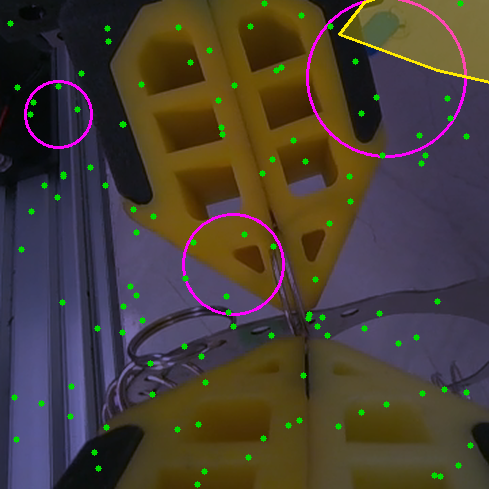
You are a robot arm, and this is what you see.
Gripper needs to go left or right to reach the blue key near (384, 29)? right
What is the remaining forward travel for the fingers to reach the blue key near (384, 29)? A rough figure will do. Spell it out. thirty-four centimetres
